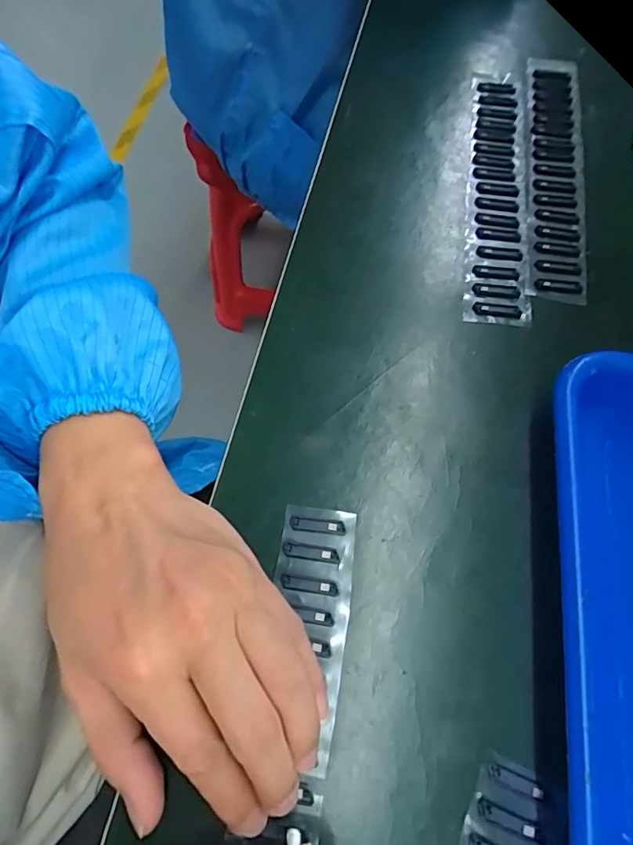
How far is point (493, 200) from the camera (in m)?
0.331
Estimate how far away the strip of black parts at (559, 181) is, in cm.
34.1
